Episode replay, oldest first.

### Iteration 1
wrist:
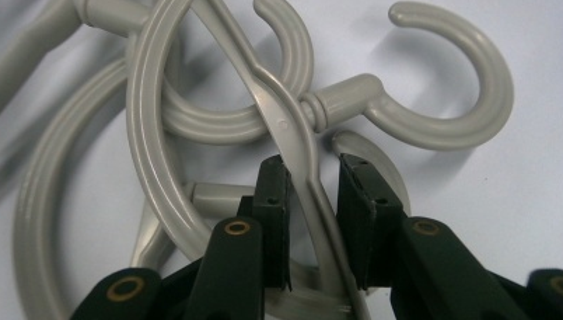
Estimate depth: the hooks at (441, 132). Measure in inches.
The camera is 3.9in from the hooks at (441, 132).
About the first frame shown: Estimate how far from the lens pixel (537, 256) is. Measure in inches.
Pixel (537, 256) sits about 4.4in away.
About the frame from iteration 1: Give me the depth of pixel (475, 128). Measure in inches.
Depth: 4.0in.

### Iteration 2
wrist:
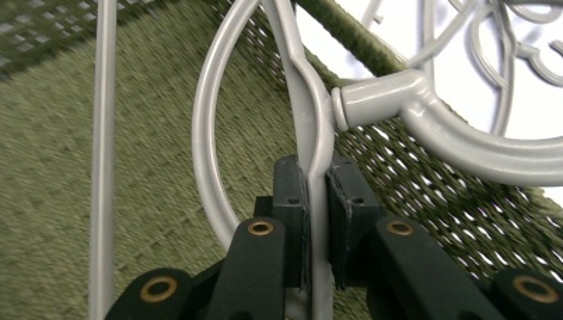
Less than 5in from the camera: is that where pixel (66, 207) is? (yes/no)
no

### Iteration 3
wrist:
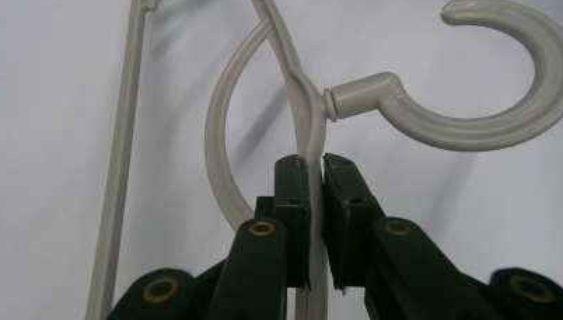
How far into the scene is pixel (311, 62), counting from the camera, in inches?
It's 8.3in away.
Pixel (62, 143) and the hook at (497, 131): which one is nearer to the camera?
The closer one is the hook at (497, 131).
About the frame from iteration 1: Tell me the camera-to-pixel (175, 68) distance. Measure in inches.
Estimated at 4.4in.
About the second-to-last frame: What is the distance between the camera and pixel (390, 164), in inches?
The depth is 7.8in.
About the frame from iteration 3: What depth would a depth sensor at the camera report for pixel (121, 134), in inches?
Estimated at 7.4in.
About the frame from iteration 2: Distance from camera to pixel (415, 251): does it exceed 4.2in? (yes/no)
no
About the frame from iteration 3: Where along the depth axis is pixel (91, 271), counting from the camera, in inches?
Roughly 6.4in.
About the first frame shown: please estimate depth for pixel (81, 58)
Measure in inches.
Close to 4.8in.
